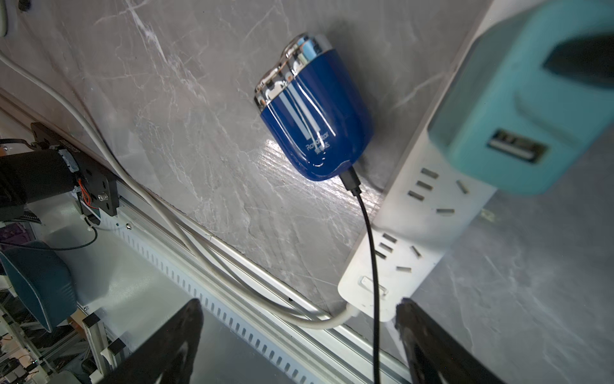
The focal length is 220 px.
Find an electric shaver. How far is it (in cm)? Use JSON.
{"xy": [315, 116], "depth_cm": 11.4}
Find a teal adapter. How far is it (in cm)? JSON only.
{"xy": [498, 99], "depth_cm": 5.2}
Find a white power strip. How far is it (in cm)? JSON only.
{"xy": [408, 232], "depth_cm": 12.1}
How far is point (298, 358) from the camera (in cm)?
24.7
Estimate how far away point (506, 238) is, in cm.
12.4
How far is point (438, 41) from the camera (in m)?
0.11
